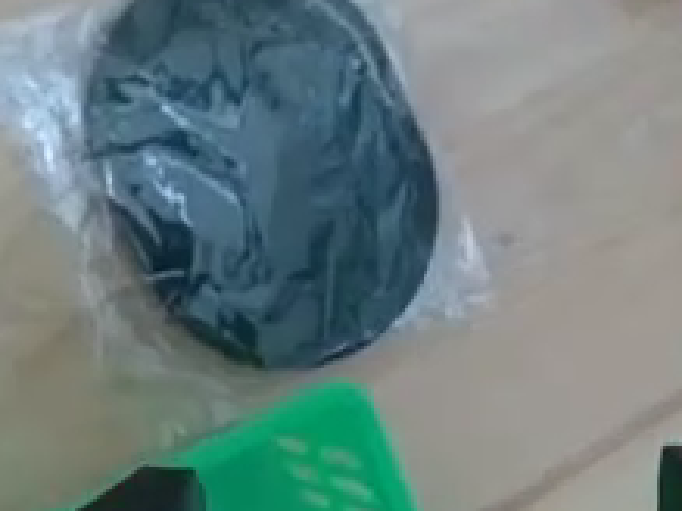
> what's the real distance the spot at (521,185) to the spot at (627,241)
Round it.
Approximately 4 centimetres.
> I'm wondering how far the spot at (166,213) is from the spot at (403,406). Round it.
Approximately 8 centimetres.
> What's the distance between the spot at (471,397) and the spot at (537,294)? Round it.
Approximately 3 centimetres.
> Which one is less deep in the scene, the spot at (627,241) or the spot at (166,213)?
The spot at (166,213).
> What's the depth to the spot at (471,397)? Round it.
Approximately 26 centimetres.
